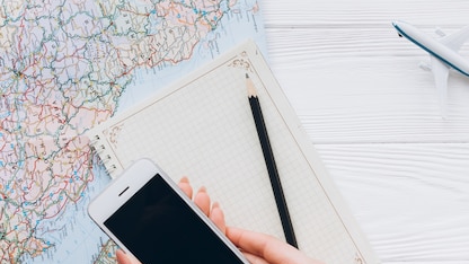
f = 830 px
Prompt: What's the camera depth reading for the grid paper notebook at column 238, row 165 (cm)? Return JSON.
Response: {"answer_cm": 64.7}

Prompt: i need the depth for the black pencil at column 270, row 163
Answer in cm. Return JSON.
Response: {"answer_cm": 63.9}

